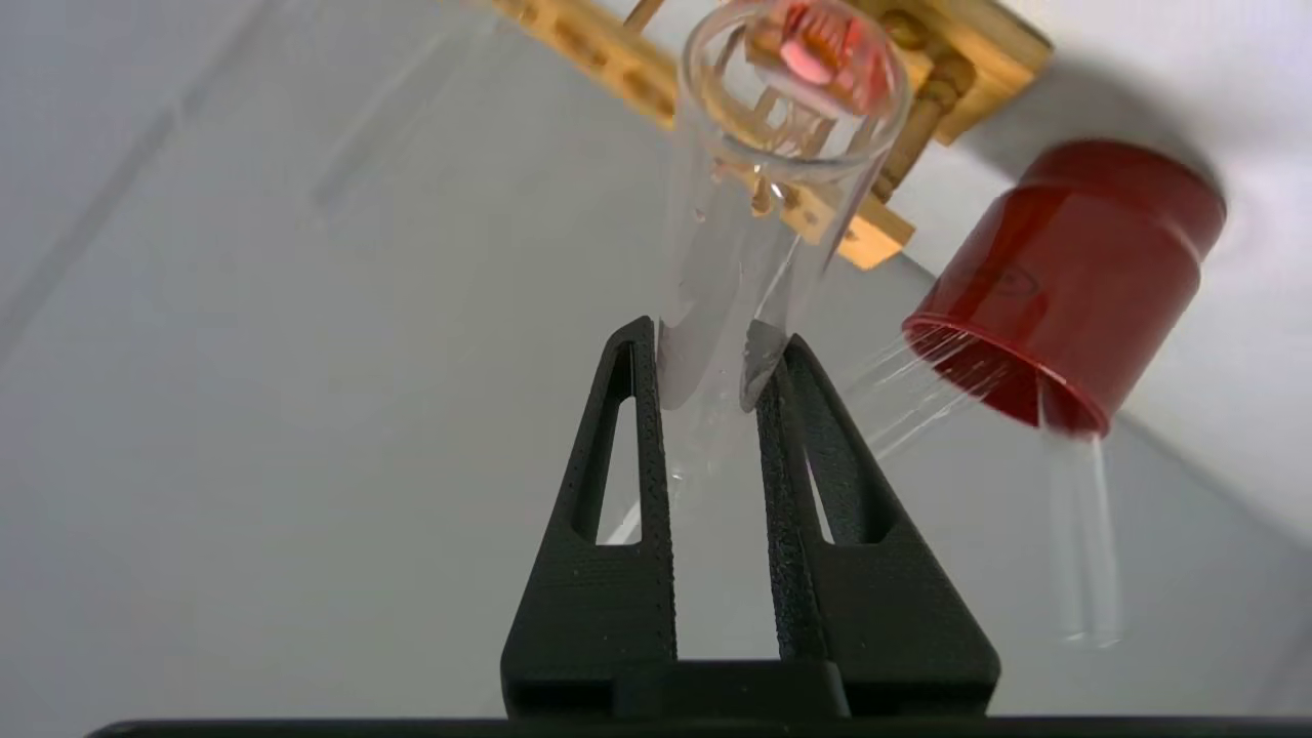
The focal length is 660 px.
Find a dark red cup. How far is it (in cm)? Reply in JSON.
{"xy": [1075, 277], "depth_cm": 22.4}
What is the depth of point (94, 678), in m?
0.444
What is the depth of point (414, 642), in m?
0.444
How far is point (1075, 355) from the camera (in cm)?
21.9
